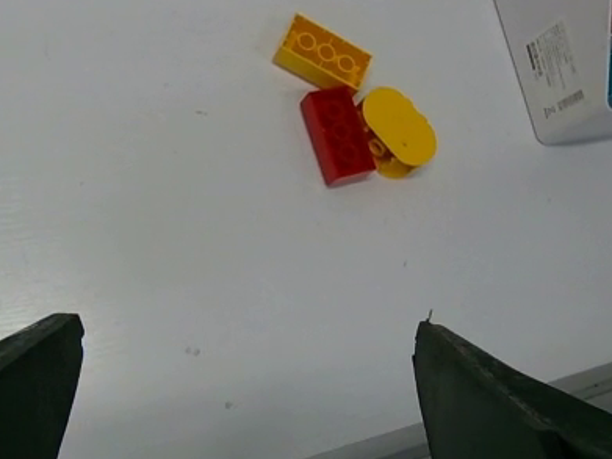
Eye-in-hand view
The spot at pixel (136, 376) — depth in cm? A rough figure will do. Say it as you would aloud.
Thirty-six centimetres
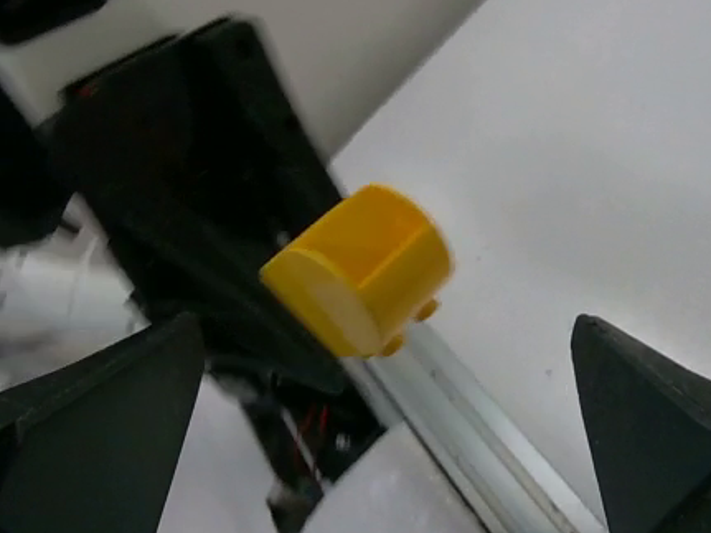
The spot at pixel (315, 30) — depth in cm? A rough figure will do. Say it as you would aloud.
Seventy-six centimetres
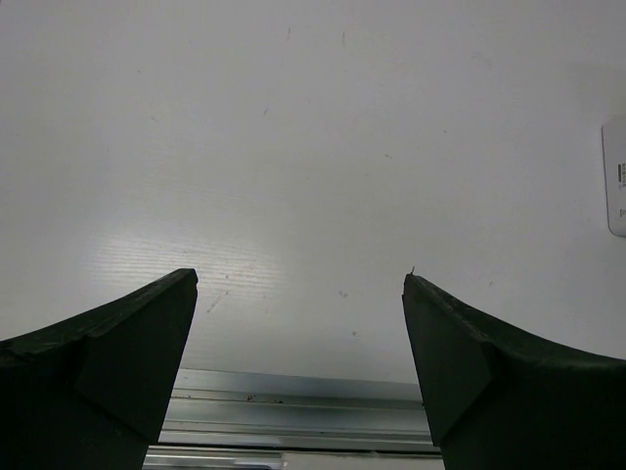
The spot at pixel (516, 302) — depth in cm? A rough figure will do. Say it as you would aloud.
Forty-one centimetres
